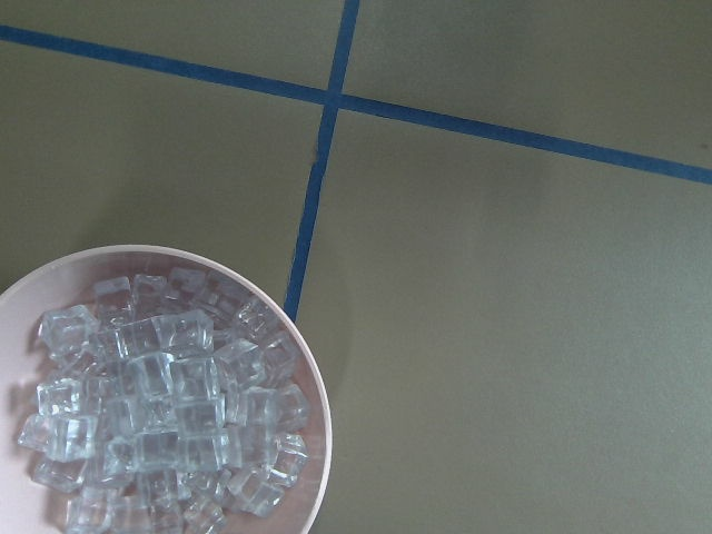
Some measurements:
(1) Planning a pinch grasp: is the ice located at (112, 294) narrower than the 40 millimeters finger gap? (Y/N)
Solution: Y.
